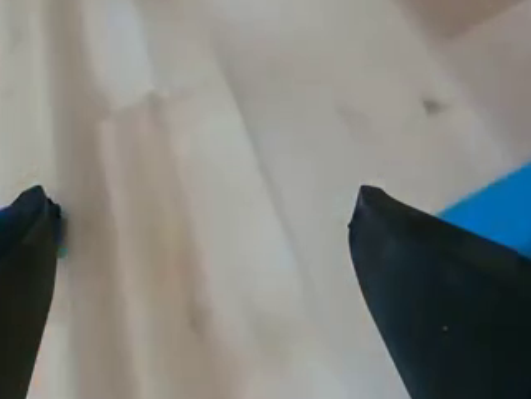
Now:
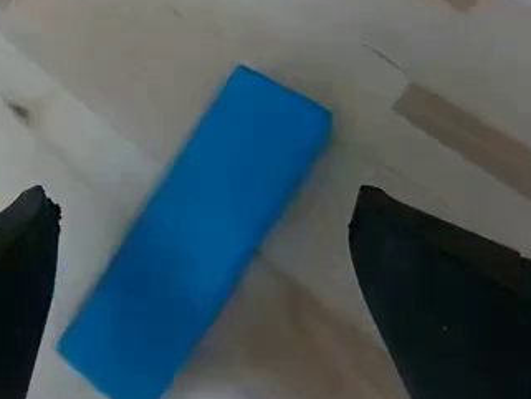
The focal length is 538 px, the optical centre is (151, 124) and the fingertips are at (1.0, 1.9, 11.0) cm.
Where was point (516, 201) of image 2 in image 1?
out of view
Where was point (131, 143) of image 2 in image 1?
[501, 146]
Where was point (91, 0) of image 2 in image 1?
[512, 54]
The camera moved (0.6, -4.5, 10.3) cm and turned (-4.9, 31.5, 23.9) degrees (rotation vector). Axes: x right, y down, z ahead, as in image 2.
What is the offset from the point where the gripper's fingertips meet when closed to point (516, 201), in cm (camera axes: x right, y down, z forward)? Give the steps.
In image 1: out of view, so can't triangulate
Depth ≈ 11.2 cm
Right of the camera = (x - centre x) * depth / focal length = (516 - 151) * 11.2 / 538 = 7.6 cm
Down from the camera = (y - centre y) * depth / focal length = (201 - 124) * 11.2 / 538 = 1.6 cm
Offset = (right, down, depth) - fingertips = (7.6, 1.6, 11.2) - (1.0, 1.9, 11.0) = (6.6, -0.3, 0.2) cm
If I closed now, would that point be between the fingertips? no
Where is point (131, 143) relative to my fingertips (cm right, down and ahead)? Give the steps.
In image 1: (501, 146)
Lens distortion: small
Without the rotation = (501, 146) rotated by (4.9, -31.5, -23.9) degrees = (148, 34)
Shift in y = 34 - 143 = -109 px
Pixels from centre = 34 - 124 = -90 px
Depth = (focal length * move down - pixels from centre * move ahead) / shift = (538 * (-4.5) - (-90) * 10.3) / (-109) = (-2421 - (-927)) / (-109) = -1494 / (-109) = 13.7 cm
Right of the camera = (x - centre x) * depth / focal length = (131 - 151) * 13.7 / 538 = -0.5 cm
Down from the camera = (y - centre y) * depth / focal length = (143 - 124) * 13.7 / 538 = 0.5 cm
Offset = (right, down, depth) - fingertips = (-0.5, 0.5, 13.7) - (1.0, 1.9, 11.0) = (-1.5, -1.4, 2.7) cm
If I closed now, would that point be between the fingertips? no
